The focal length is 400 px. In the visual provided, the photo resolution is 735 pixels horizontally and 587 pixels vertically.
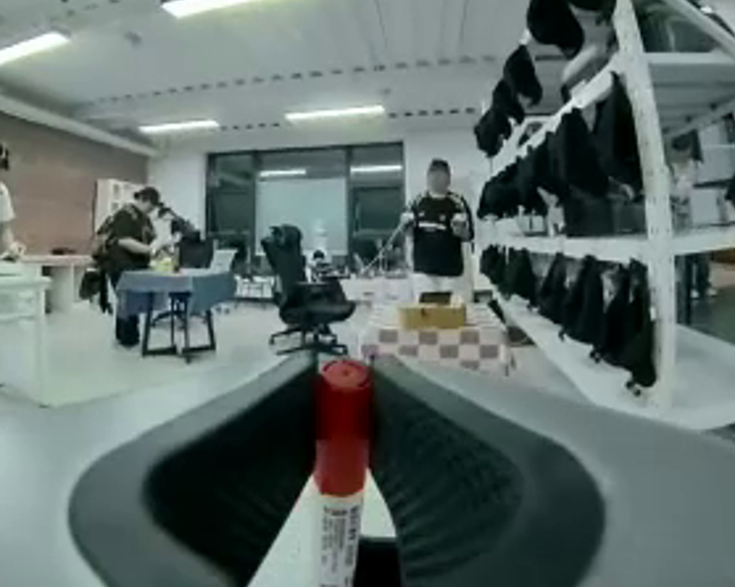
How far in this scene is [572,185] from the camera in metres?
1.00

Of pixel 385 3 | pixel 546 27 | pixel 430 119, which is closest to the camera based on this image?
pixel 546 27

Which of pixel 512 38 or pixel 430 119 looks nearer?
pixel 512 38

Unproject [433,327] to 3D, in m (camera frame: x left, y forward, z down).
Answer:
(-0.288, 1.799, 0.155)

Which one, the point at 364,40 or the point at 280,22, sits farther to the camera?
the point at 364,40

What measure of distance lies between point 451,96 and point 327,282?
8.344 feet

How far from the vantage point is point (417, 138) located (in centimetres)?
430.8

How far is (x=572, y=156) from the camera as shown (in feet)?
3.10

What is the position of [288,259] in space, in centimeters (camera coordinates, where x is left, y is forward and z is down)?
(67.2, 337.0, -27.7)

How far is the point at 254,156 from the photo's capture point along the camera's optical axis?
4390 millimetres

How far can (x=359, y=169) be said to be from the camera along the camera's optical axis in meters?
4.29

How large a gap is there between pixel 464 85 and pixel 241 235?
3.11 m

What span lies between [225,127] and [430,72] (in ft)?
8.46

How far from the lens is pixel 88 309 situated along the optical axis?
462.4 cm

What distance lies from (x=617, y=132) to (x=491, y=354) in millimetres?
1204

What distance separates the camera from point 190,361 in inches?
126.27

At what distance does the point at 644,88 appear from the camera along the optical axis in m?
0.66

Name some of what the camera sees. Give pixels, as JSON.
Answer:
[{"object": "red cap", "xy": [343, 430]}]
